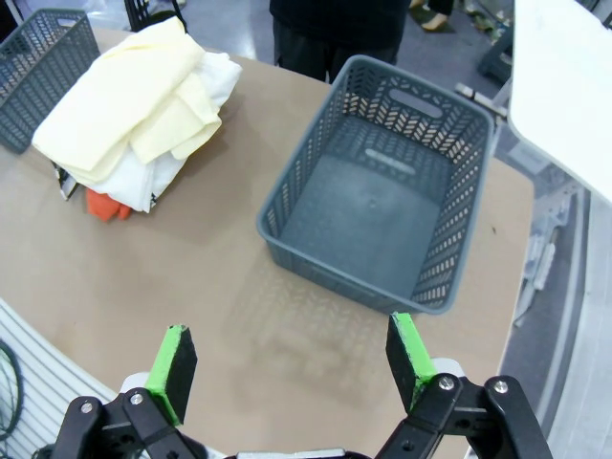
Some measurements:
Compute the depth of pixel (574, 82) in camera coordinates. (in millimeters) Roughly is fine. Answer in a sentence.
Looking through the camera, pixel (574, 82) is about 678 mm away.
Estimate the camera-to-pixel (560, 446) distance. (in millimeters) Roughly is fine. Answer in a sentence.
The z-distance from the camera to pixel (560, 446) is 1001 mm.
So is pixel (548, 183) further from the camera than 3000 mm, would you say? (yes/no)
No
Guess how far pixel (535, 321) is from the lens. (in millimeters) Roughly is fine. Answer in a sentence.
In this image, the depth of pixel (535, 321) is roughly 1347 mm.
